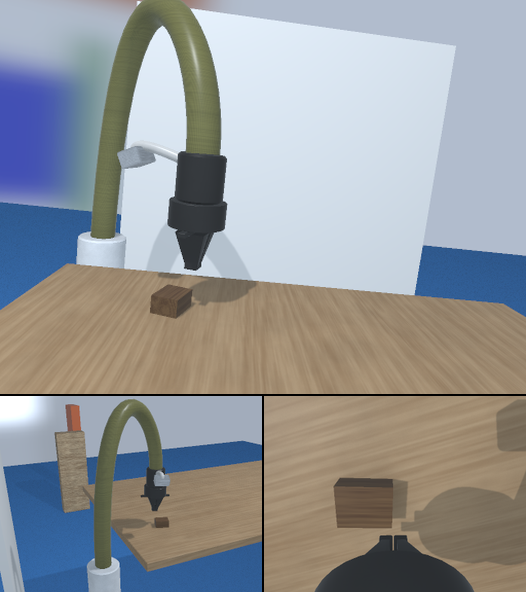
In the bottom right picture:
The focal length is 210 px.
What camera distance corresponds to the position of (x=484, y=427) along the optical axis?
0.586ft

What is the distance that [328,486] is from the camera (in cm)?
19.2

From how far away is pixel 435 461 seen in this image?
0.19 m

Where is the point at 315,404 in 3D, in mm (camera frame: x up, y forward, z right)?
(69, 168, -62)

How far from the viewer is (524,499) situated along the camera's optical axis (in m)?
0.20

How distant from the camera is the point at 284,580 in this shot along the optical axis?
0.747 feet

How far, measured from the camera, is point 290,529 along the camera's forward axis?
20.6 centimetres

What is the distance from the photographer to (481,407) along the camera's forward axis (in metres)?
0.17

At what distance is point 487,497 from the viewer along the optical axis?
20.1cm

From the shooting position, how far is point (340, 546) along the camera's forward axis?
21.4 centimetres
